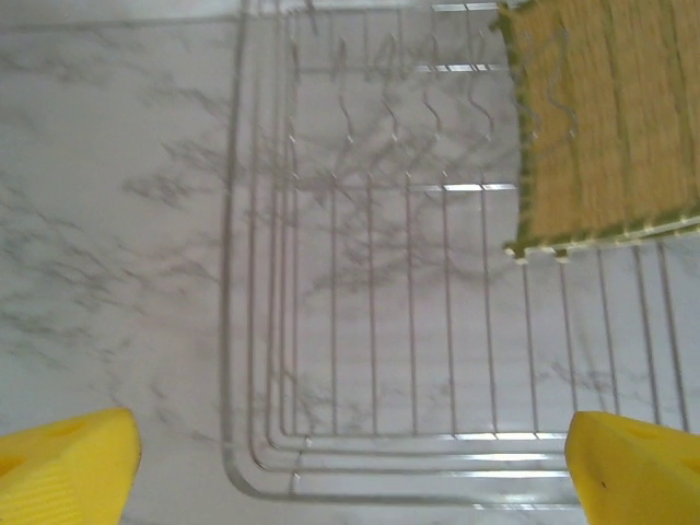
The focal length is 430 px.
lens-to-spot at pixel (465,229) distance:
369 millimetres
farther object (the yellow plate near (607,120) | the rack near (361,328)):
the rack
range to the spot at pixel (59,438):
76 millimetres
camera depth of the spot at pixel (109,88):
407 millimetres
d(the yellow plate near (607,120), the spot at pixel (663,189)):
67 millimetres
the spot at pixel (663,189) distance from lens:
246 millimetres
